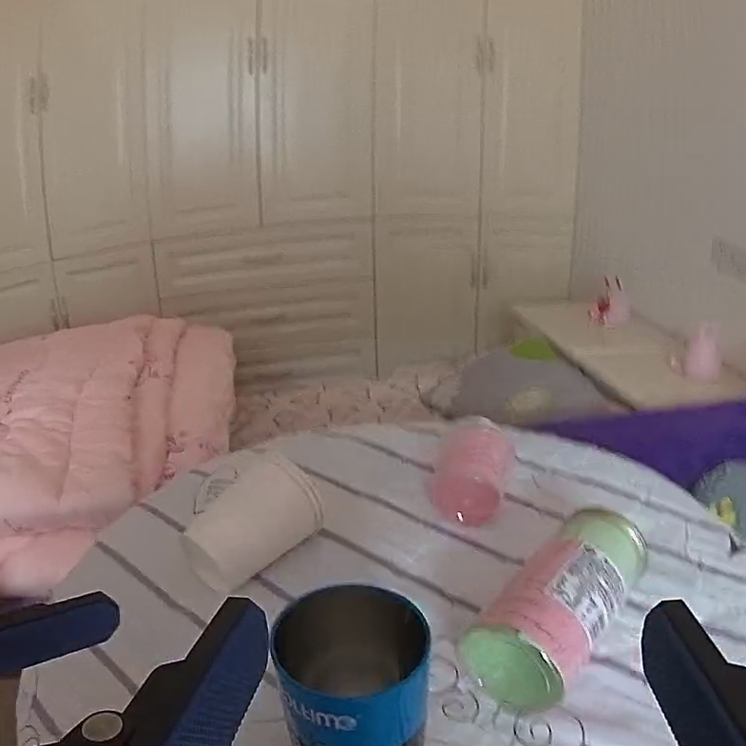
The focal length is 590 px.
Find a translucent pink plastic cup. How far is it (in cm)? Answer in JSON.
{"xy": [470, 469], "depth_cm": 44.8}
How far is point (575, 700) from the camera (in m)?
0.315
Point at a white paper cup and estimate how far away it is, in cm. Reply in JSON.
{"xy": [254, 518], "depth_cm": 38.7}
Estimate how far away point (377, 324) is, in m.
2.125
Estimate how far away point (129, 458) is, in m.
0.894
